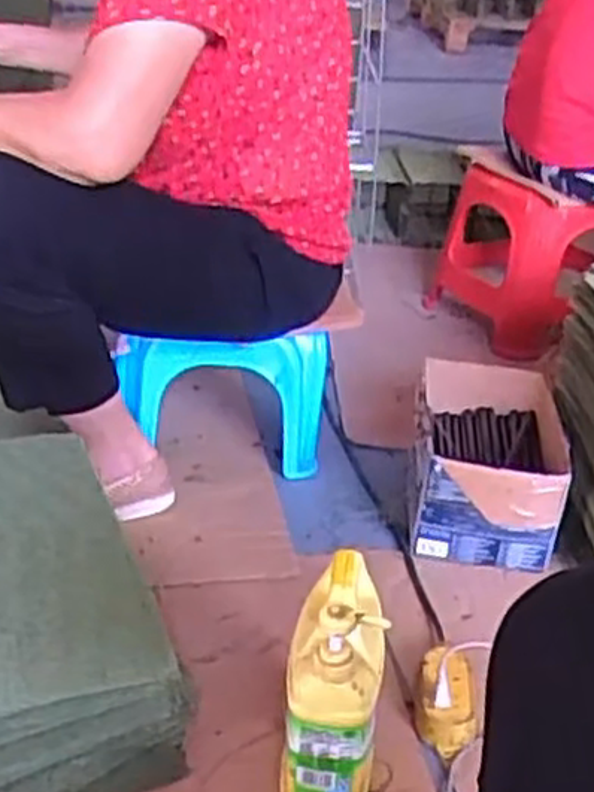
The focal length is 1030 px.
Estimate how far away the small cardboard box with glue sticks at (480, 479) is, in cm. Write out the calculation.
Endpoints: (492, 364), (492, 568)
Actual span ≈ 26.3 cm
Apparent span = 568 − 364 = 204 px
Depth = focal length × actual span / apparent span = 1030 × 26.3 / 204 = 132.8 cm
